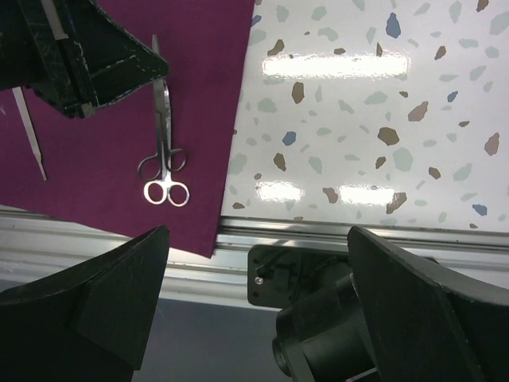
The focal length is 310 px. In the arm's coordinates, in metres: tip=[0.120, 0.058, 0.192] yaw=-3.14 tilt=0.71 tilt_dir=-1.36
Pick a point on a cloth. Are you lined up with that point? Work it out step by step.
Cloth: pixel (92, 155)
Going straight down, the gripper lands at: (290, 181)
Error right in the image ≈ -0.229 m
Error up in the image ≈ 0.025 m
Image right, in the arm's axes = (cos(yaw), sin(yaw)) = (cos(-3.14), sin(-3.14)) = (-1.000, -0.002)
Image up, in the arm's axes = (-sin(yaw), cos(yaw)) = (0.002, -1.000)
Move = error right × image right + error up × image up = -0.229 × (-1.000, -0.002) + 0.025 × (0.002, -1.000) = (0.229, -0.025) m
New position = tip + move = (0.120, 0.058) + (0.229, -0.025) = (0.349, 0.033) m
Distance to move = √(0.229² + (-0.025)²) = 0.230 m
Lined up (within 0.02 m)? 0.230 ≥ 0.02, so no
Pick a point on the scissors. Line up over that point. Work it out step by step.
Scissors: pixel (165, 153)
Going straight down, the gripper lands at: (290, 181)
Error right in the image ≈ -0.137 m
Error up in the image ≈ 0.028 m
Image right, in the arm's axes = (cos(yaw), sin(yaw)) = (cos(-3.14), sin(-3.14)) = (-1.000, -0.002)
Image up, in the arm's axes = (-sin(yaw), cos(yaw)) = (0.002, -1.000)
Move = error right × image right + error up × image up = -0.137 × (-1.000, -0.002) + 0.028 × (0.002, -1.000) = (0.137, -0.028) m
New position = tip + move = (0.120, 0.058) + (0.137, -0.028) = (0.257, 0.030) m
Distance to move = √(0.137² + (-0.028)²) = 0.140 m
Lined up to begin with (within 0.02 m)? 0.140 ≥ 0.02, so no
